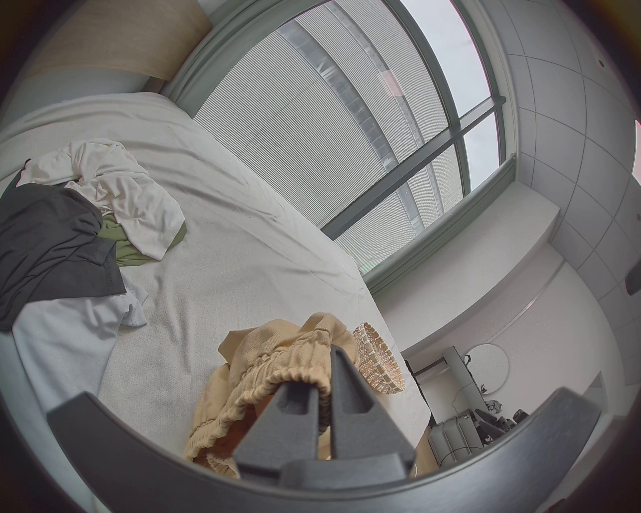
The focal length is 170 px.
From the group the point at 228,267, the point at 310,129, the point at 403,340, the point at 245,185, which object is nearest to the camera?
the point at 228,267

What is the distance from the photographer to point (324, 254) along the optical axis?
3.324 feet

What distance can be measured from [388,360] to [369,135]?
4.708 feet

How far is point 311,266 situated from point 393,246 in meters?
1.358

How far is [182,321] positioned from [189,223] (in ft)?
0.751

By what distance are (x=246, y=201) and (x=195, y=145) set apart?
1.099 ft

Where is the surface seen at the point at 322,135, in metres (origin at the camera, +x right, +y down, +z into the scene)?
(0.015, -0.838, 1.048)

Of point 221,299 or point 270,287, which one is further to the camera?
point 270,287

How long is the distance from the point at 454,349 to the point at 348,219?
6.443 ft

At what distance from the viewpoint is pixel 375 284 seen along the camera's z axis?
1.944 metres

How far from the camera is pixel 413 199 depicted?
4.864ft

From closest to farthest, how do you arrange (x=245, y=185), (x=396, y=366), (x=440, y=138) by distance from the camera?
(x=396, y=366)
(x=245, y=185)
(x=440, y=138)

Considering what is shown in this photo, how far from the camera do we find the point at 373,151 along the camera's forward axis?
121.0cm

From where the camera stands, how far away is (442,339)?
1.771 metres

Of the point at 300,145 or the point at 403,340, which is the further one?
the point at 403,340

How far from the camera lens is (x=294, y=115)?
91.8cm

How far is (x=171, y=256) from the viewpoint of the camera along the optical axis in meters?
0.259

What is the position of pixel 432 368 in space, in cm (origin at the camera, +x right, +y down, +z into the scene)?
(139.2, 137.6, 165.7)

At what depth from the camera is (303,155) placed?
3.630ft

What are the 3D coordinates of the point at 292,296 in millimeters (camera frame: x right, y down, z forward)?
(-79, 117, 498)

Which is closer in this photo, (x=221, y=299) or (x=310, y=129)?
(x=221, y=299)

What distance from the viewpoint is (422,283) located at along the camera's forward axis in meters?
1.835

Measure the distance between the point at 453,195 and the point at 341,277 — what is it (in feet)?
5.501
